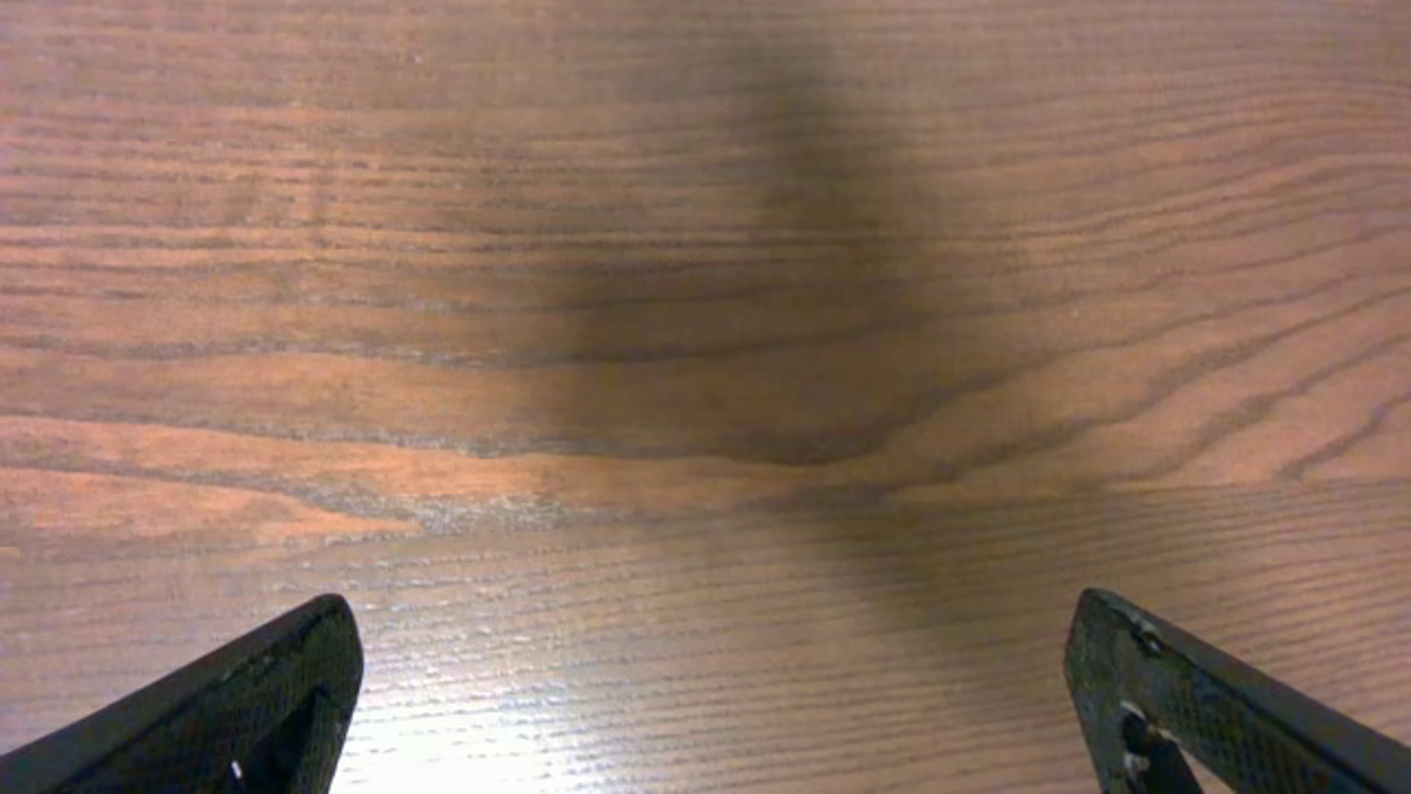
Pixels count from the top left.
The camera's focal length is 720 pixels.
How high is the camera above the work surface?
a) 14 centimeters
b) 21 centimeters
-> b
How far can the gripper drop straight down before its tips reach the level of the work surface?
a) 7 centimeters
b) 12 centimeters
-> b
